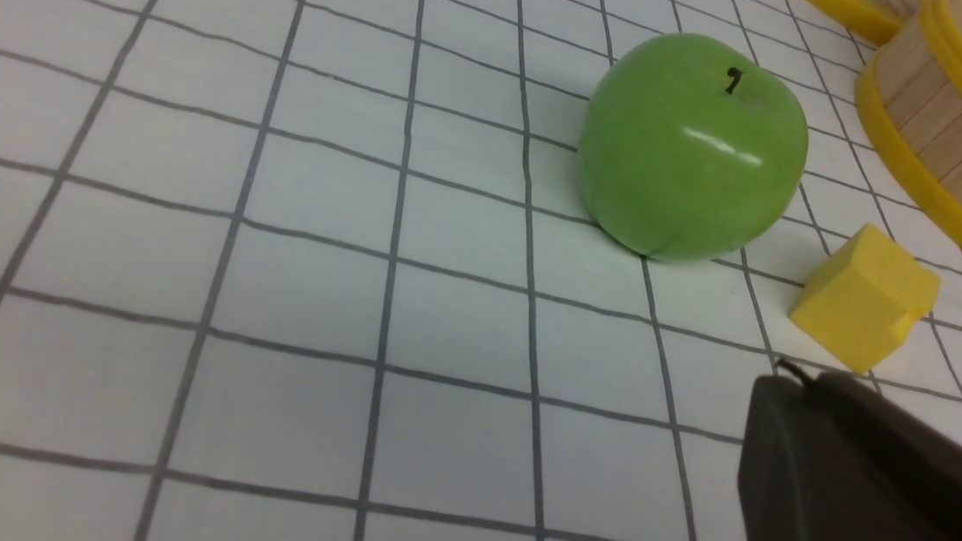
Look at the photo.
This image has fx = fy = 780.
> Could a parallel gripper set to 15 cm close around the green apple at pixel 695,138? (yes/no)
Yes
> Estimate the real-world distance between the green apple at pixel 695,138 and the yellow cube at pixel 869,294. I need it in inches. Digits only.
3.7
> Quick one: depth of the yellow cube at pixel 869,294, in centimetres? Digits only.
28.4
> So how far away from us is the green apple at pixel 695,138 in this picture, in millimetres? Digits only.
251
